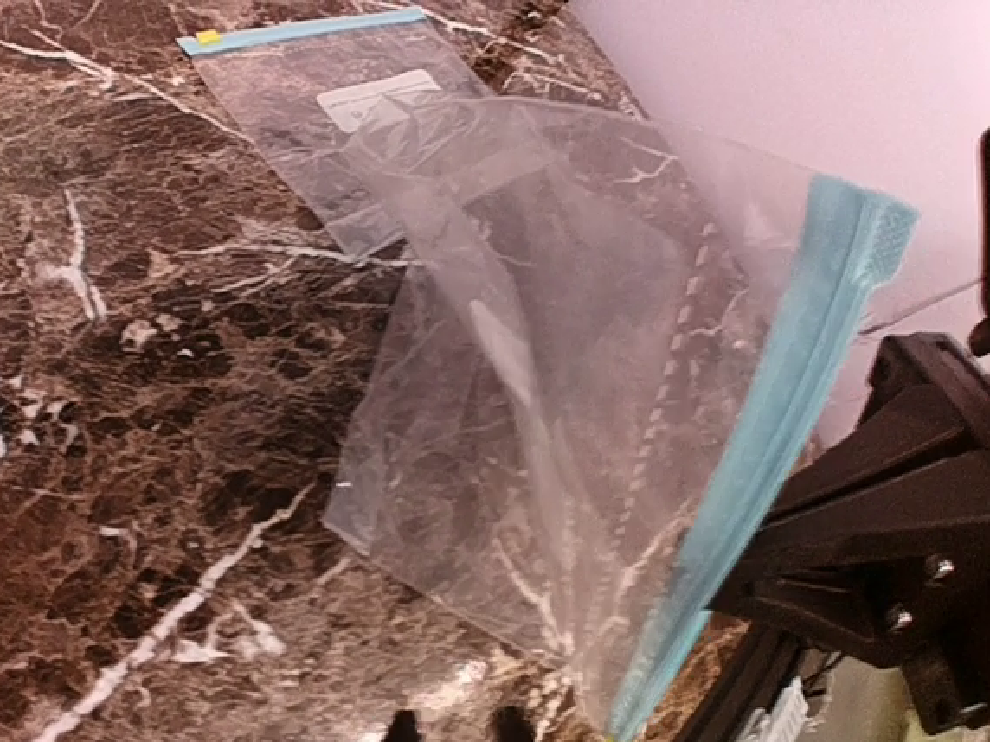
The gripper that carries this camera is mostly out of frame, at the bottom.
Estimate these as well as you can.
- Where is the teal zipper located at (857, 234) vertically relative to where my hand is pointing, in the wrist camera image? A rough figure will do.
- Up: 8 cm
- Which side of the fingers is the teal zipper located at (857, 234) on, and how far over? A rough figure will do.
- Right: 5 cm
